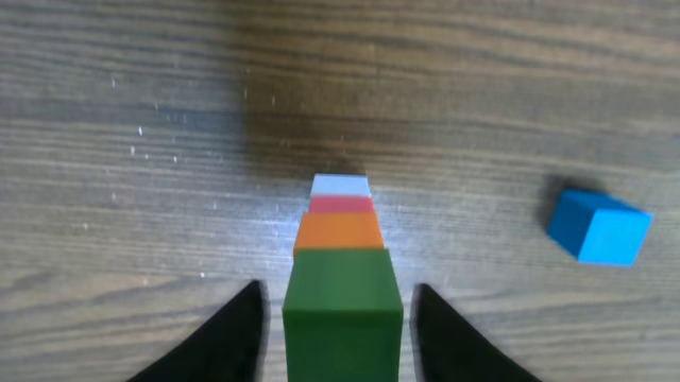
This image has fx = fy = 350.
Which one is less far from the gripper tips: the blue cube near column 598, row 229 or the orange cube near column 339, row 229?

the orange cube

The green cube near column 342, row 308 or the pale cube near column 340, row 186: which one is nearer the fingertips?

the green cube

